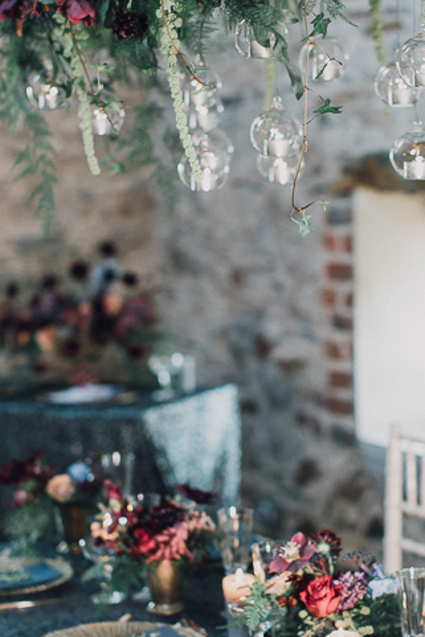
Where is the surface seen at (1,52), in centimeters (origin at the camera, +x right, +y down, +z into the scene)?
(-40, -50, 219)

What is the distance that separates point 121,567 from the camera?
2.23 m

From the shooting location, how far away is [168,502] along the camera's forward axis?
224 centimetres

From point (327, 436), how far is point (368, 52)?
1383 millimetres

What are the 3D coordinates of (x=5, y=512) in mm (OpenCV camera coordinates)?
(-721, 678, 4021)

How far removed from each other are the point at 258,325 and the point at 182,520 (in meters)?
2.35

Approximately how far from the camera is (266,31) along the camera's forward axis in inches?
66.9

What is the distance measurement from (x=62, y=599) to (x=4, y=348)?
2367mm

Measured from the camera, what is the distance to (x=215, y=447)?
4151 mm

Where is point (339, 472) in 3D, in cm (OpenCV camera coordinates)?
(46, 56, 414)

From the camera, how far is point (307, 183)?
13.5 feet

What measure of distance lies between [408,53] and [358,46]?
7.82 ft

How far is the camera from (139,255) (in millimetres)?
5080

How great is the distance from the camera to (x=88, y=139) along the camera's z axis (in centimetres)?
182

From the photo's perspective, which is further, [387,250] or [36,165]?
[387,250]

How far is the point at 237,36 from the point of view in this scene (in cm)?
177

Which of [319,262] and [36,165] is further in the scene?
[319,262]

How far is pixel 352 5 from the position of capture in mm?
3850

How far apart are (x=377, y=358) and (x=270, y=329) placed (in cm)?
49

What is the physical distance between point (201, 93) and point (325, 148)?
6.84 feet

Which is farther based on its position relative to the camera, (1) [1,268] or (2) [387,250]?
(1) [1,268]

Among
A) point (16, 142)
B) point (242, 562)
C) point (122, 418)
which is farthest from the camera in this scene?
point (16, 142)

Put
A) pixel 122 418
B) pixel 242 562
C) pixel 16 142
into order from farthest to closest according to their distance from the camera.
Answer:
pixel 16 142 → pixel 122 418 → pixel 242 562
